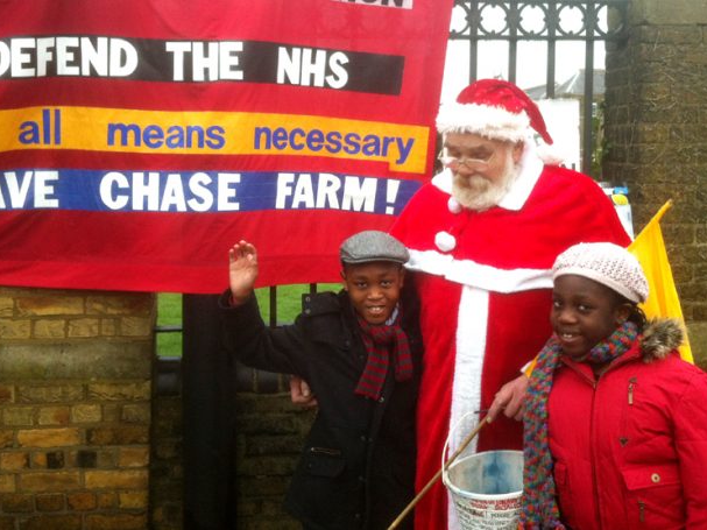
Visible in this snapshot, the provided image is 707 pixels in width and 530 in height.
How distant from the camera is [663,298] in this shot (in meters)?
3.54

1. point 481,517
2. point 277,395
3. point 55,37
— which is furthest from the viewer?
point 277,395

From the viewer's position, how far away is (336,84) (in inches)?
176

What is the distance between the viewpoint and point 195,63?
431 centimetres

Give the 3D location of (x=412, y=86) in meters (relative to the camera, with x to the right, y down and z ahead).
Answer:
(0.25, -0.76, 4.53)

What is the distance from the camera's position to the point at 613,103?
5.39m

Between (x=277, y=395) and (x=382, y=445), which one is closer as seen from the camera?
(x=382, y=445)

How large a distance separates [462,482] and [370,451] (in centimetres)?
31

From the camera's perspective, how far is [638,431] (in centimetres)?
277

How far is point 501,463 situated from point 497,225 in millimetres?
799

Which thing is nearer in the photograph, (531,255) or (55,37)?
(531,255)

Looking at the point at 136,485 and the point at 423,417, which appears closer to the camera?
the point at 423,417

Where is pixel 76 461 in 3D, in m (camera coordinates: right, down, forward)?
(-1.19, 0.85, 4.56)

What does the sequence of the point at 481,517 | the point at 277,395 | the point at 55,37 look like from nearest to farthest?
the point at 481,517 < the point at 55,37 < the point at 277,395

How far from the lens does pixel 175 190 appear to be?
171 inches

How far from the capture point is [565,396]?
2.96 m

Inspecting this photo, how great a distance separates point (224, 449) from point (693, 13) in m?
3.03

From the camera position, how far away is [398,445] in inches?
140

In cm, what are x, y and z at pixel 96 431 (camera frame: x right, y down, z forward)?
(-111, 72, 456)

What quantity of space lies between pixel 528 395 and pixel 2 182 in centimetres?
237

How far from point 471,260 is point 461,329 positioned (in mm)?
235

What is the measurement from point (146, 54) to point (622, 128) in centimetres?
241

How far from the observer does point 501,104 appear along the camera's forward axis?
3.61 meters
